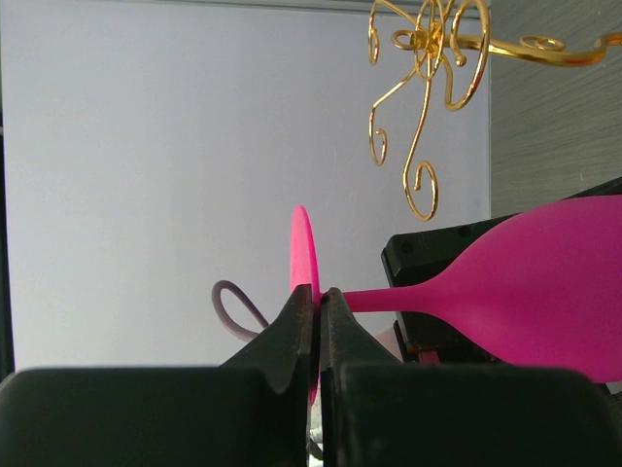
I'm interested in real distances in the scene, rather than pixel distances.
The Euclidean distance from the spot at pixel (278, 417) to the spot at pixel (109, 275) measures 876 mm.
Of the spot at pixel (216, 410) and the spot at pixel (109, 275), the one in front from the camera's view is the spot at pixel (216, 410).
The range from the camera to the spot at pixel (548, 229) is 153 mm.
